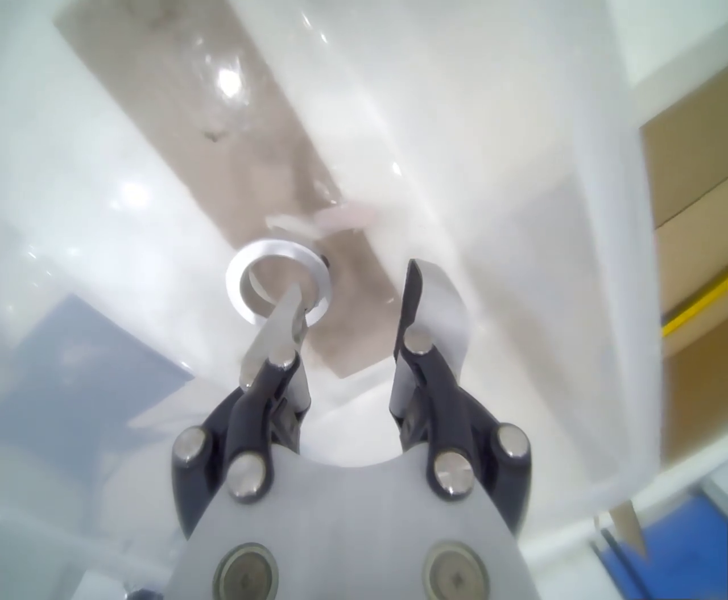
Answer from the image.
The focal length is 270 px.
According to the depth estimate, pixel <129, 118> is 4 inches from the camera.
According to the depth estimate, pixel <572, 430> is 10 inches from the camera.
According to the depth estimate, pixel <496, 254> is 6 inches from the camera.
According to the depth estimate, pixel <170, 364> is 7 inches from the camera.
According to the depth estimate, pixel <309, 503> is 2 inches from the camera.
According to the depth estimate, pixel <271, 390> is 3 inches from the camera.
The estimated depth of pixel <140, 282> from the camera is 6 inches.
